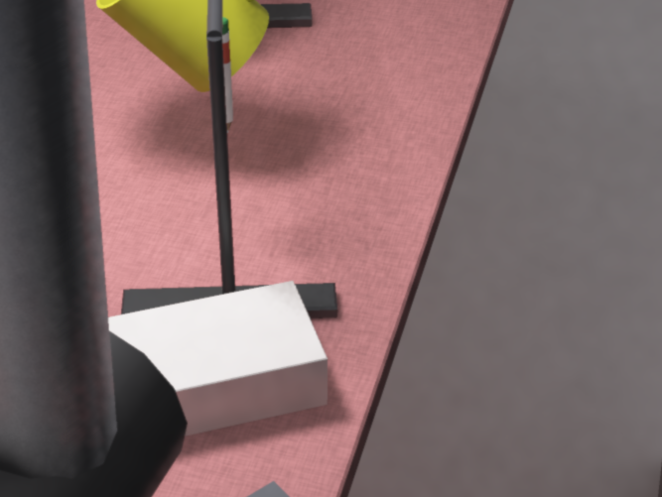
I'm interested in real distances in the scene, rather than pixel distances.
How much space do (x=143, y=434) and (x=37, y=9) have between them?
254 mm

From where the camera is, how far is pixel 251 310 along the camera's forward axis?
92.4 cm

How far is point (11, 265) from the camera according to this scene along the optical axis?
1.634 ft

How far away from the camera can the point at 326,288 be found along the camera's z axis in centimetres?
99.3

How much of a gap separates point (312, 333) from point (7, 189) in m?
0.450

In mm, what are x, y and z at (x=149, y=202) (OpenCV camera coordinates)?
(-150, -38, 1090)

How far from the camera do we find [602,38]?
9.364ft

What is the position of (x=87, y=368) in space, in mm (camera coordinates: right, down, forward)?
(-103, 51, 560)

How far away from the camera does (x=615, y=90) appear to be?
2698mm

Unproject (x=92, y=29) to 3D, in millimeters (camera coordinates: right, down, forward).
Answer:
(-235, -216, 1301)

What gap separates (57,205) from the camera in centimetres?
49.4

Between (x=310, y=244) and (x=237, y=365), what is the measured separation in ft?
0.633

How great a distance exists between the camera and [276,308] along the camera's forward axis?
0.925 metres

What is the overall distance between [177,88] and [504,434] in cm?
96.1

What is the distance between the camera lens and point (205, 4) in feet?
3.254

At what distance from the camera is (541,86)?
2.707 m
